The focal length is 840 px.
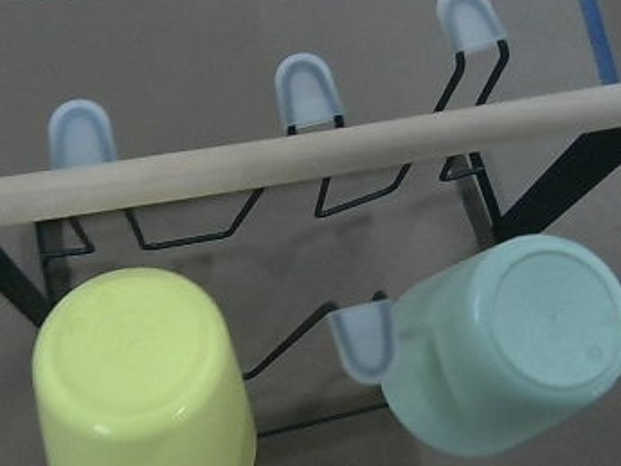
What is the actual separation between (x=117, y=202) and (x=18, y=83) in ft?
0.754

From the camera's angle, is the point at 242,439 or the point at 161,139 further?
the point at 161,139

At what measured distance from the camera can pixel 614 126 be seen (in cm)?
27.2

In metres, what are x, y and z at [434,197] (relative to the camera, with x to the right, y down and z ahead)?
(0.066, -0.019, 0.446)

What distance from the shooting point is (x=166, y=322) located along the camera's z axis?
9.90 inches

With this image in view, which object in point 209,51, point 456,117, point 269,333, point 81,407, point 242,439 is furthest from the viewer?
point 209,51

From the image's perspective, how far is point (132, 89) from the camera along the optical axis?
1.469 feet

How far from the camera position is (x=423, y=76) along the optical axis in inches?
18.39

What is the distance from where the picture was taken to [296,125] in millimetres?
278

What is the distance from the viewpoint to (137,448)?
0.238 m

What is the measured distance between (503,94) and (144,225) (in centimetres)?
21.0

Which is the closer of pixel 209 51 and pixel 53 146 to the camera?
pixel 53 146

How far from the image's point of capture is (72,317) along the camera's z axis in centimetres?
25.0

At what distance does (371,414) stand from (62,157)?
0.212 meters

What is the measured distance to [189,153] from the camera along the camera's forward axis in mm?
249

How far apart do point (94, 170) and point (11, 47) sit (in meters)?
0.239

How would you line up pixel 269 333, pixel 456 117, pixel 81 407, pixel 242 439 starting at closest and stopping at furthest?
pixel 81 407 < pixel 456 117 < pixel 242 439 < pixel 269 333

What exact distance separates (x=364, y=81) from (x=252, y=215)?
0.324 feet

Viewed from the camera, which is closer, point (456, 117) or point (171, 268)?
point (456, 117)

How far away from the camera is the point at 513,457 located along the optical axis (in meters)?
0.408

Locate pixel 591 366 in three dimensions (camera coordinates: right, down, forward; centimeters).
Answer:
(8.9, 4.2, 26.3)

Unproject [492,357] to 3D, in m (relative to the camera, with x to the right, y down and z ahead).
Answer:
(0.058, 0.040, 0.264)

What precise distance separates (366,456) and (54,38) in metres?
0.273
